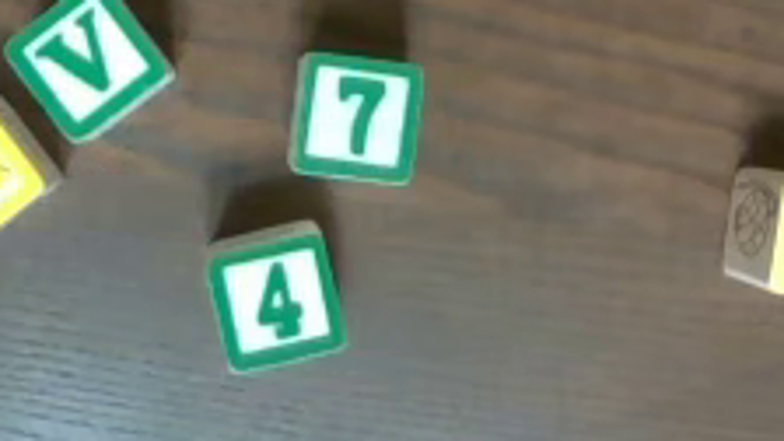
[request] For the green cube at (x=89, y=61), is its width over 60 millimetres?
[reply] no
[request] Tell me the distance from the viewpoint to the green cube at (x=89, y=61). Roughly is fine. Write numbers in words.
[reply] two hundred seventy-nine millimetres
